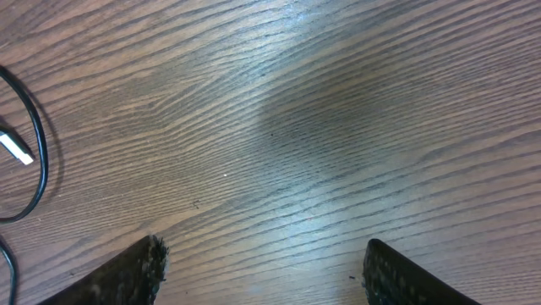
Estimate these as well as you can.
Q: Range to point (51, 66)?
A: 19.5 cm
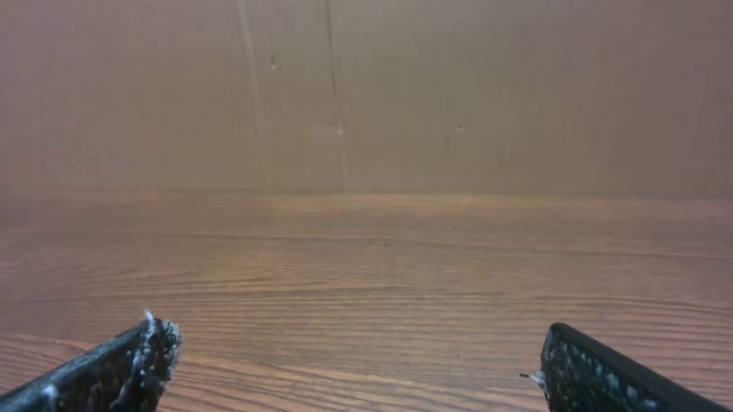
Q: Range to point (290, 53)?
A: 58.5 cm
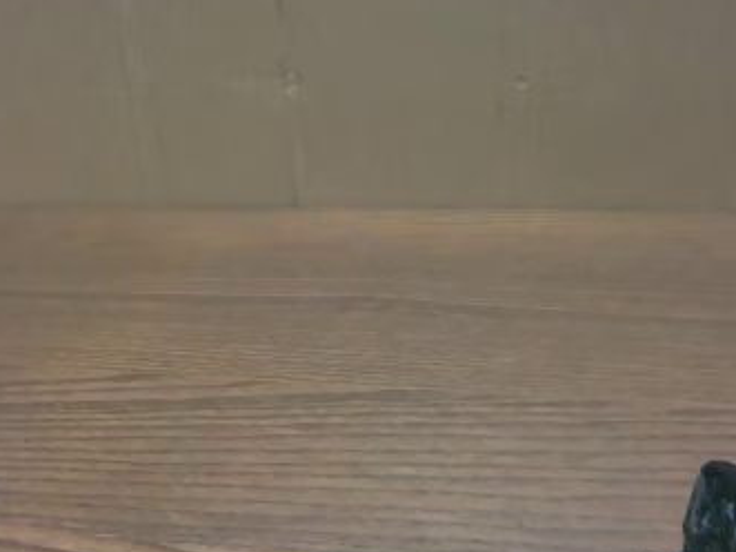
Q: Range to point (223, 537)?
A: 33.0 cm
